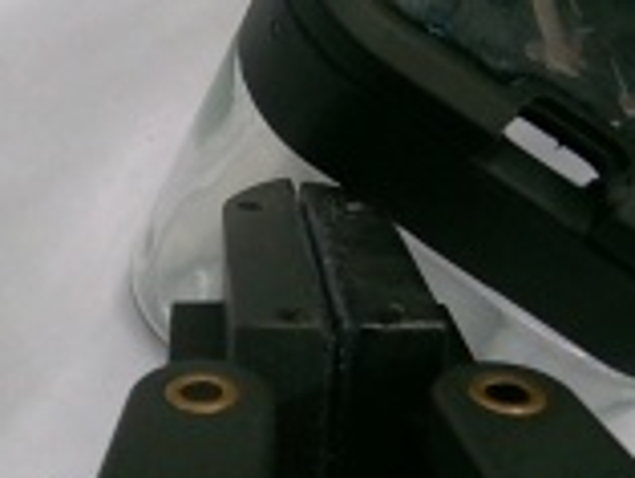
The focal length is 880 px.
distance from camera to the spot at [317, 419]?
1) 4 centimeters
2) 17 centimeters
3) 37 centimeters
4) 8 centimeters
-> 4)
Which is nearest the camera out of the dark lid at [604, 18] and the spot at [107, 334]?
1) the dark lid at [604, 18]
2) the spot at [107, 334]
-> 1)
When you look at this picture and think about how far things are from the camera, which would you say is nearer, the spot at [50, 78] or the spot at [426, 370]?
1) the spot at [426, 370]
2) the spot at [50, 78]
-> 1)
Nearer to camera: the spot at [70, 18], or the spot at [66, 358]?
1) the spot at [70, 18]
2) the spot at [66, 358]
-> 2)
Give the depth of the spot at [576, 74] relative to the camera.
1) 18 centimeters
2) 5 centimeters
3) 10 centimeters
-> 3)
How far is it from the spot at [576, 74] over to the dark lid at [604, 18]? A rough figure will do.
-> 1 centimeter
